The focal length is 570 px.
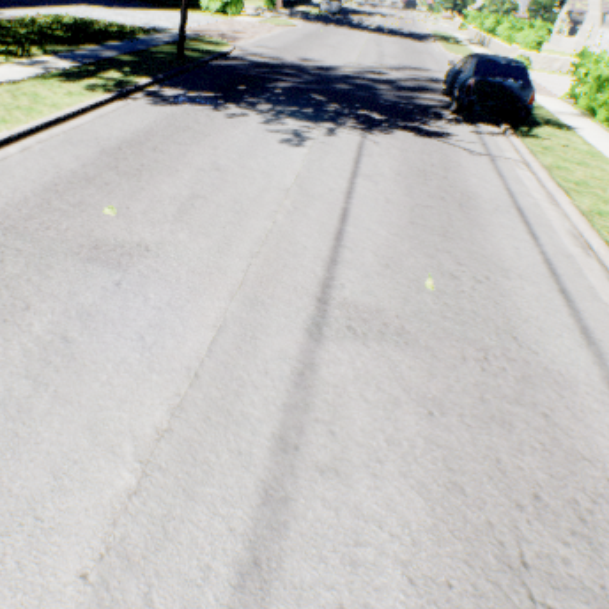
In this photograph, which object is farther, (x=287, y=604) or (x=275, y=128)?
(x=275, y=128)

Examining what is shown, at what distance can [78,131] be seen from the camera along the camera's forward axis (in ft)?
29.8

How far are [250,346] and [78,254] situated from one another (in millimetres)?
2194

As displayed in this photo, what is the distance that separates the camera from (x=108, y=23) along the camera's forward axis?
2118 cm

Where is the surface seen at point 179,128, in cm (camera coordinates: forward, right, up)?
(1030, -240, 340)

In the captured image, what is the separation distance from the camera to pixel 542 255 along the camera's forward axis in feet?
27.1

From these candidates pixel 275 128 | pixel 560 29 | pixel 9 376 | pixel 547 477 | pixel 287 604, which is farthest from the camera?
pixel 560 29

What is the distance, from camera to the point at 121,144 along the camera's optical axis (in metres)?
8.92

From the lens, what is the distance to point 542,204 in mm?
10322

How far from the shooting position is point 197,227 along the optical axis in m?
6.82

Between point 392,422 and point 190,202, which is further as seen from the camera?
point 190,202

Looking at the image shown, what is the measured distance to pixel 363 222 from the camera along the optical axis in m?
8.02

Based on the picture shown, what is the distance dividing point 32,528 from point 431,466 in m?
2.65

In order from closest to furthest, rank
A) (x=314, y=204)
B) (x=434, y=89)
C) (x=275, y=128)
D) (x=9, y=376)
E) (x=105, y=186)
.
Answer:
(x=9, y=376), (x=105, y=186), (x=314, y=204), (x=275, y=128), (x=434, y=89)

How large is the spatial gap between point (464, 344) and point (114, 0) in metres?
33.5

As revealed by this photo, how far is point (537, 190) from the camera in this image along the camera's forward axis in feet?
36.2

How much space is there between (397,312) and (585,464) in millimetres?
2038

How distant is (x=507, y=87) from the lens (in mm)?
14882

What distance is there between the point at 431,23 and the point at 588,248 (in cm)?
5798

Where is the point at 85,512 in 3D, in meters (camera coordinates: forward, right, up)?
(3.37, -1.29, -1.19)

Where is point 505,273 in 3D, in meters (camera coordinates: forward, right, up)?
(7.51, 2.44, 0.45)

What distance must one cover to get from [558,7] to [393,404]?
6381 cm

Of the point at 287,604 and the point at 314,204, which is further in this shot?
the point at 314,204
